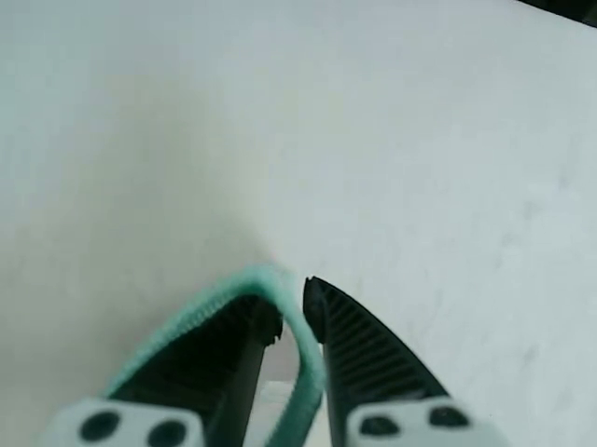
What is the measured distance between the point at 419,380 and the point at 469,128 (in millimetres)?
239

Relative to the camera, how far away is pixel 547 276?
0.913ft

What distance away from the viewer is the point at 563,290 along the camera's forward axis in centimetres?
27.8

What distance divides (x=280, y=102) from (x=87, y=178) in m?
0.14

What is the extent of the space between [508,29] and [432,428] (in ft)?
0.98

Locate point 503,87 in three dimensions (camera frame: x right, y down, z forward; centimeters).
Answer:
(14.2, -8.8, 28.8)

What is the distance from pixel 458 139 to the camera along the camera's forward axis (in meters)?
0.28

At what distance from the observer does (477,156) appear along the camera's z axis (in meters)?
0.28

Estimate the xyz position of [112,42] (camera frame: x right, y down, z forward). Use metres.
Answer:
(-0.122, -0.119, 0.288)

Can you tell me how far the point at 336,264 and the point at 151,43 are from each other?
0.641ft

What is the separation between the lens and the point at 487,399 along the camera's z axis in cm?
27.1

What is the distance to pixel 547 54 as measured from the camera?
0.946ft

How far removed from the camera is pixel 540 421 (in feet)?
0.89

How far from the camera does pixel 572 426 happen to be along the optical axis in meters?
0.27

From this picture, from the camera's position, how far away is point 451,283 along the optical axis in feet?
0.91

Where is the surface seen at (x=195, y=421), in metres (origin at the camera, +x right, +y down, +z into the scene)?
(-0.017, 0.035, 0.073)

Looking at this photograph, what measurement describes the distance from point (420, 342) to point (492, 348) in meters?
0.05

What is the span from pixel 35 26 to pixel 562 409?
0.43 meters
